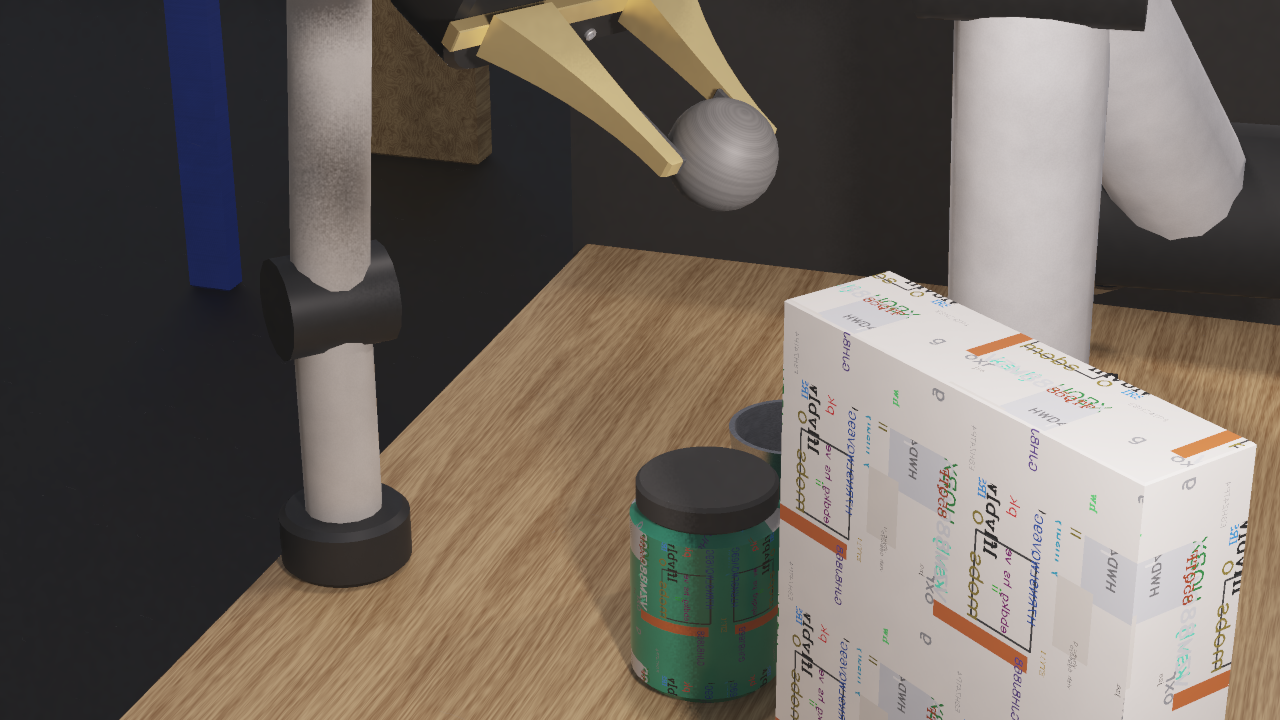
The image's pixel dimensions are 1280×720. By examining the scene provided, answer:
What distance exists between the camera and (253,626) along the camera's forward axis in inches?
49.21

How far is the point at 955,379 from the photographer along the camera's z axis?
33.31 inches

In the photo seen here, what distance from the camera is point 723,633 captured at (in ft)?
3.788

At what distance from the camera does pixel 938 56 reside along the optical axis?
5.321ft

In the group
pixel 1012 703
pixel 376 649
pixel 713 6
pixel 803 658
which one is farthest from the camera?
pixel 713 6

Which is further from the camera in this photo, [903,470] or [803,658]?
[803,658]

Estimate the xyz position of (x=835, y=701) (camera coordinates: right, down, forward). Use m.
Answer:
(0.082, 0.142, 0.955)

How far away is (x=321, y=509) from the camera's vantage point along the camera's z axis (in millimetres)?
1283

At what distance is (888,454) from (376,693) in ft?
1.332

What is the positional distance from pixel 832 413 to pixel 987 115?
0.746 feet

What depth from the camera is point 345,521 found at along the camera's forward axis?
1.284 meters

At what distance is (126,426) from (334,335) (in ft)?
5.673

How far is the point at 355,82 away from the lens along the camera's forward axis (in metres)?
1.164

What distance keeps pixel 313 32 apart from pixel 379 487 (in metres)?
0.280

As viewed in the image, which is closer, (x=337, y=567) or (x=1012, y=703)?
(x=1012, y=703)

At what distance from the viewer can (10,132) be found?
3.957 m

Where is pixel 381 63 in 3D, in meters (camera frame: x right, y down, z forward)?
(-0.425, -0.487, 3.765)
